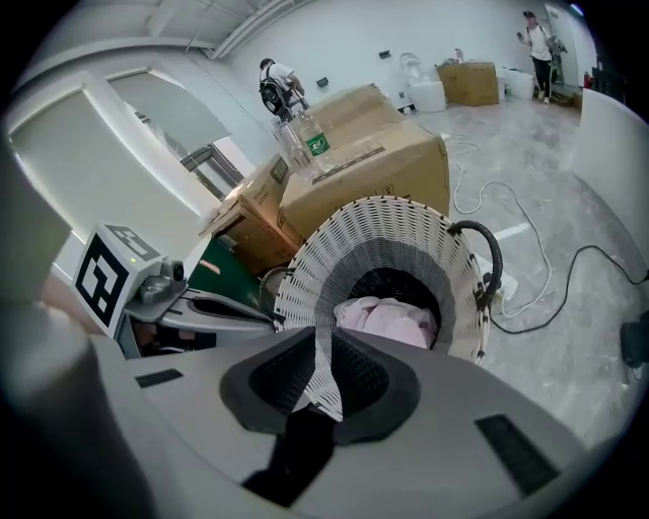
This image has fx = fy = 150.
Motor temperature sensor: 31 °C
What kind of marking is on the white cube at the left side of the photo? It has a blocky black-and-white square pattern, like a fiducial marker.
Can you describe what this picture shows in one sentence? A fisheye view from a gripper shows a woven basket with pale pink fabric inside, with cardboard boxes, cables on the floor and people in a white room behind it.
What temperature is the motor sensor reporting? 31 °C
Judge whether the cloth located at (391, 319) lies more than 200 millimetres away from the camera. Yes
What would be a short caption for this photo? Wrist view of a woven laundry basket
